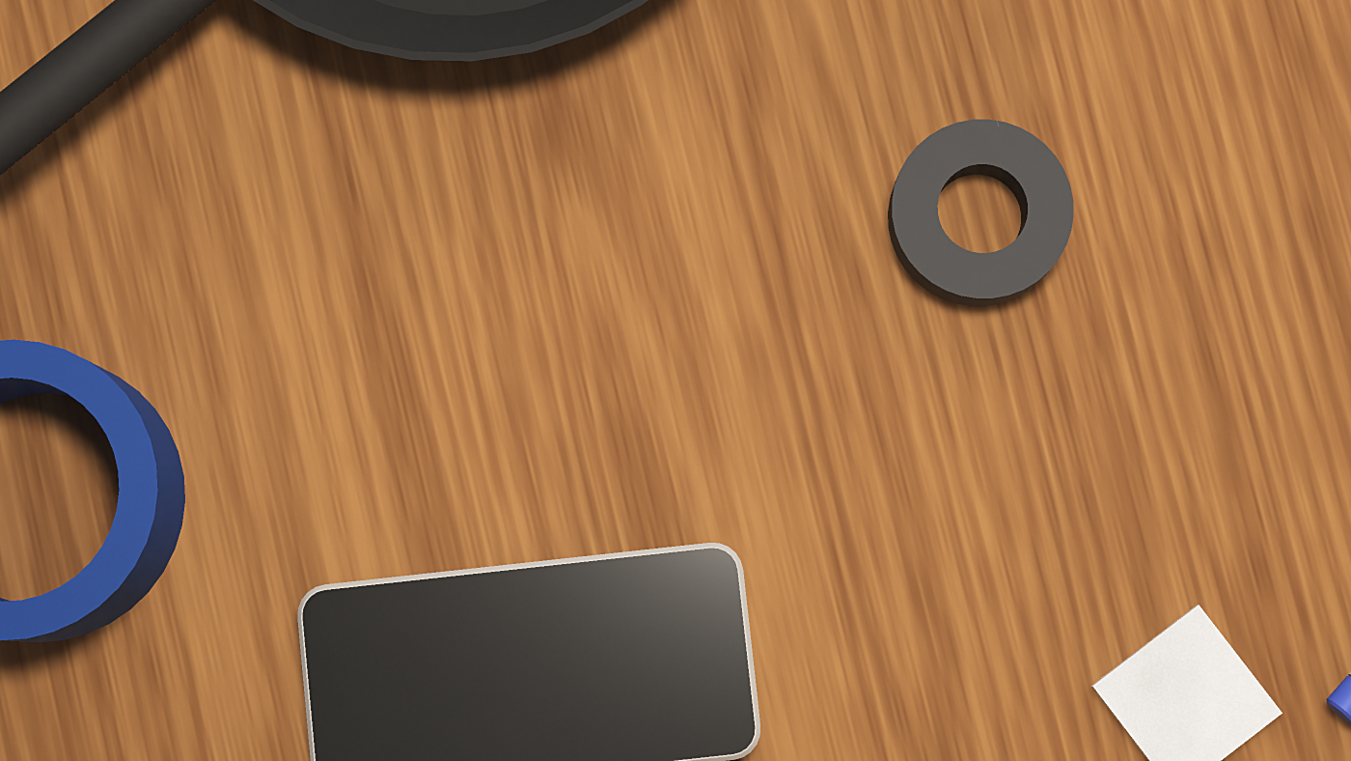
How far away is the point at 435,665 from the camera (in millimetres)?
904

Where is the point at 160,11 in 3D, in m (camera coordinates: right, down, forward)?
(-0.178, -0.128, 0.891)

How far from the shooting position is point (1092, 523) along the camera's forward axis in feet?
3.007

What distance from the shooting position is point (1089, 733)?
90.8cm

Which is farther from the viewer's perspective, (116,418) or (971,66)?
(971,66)

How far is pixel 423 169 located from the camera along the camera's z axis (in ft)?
3.060

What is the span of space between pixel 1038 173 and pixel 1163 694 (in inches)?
7.44

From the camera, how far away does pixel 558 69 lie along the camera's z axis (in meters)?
0.937

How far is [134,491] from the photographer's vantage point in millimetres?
872

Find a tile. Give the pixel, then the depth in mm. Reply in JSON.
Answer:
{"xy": [1187, 694], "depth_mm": 905}

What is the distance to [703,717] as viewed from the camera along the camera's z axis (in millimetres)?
901

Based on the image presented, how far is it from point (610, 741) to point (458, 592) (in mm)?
75

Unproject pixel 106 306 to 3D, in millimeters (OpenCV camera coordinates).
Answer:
(-205, -27, 928)

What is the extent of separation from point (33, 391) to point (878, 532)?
0.306m

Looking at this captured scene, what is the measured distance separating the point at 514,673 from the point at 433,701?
3.0 cm

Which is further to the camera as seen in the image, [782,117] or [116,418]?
[782,117]

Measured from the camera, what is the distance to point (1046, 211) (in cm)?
91.0
